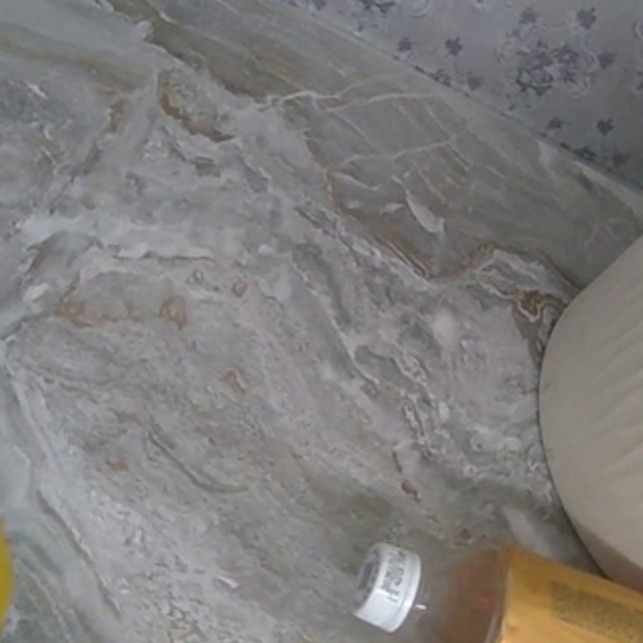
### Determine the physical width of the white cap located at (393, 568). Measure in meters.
0.023

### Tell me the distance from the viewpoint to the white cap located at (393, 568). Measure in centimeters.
30.0

